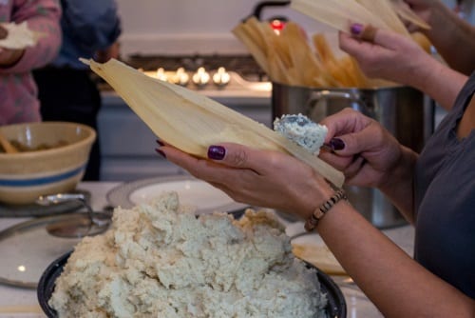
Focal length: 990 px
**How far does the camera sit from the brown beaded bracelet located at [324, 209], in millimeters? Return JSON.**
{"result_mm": 1000}

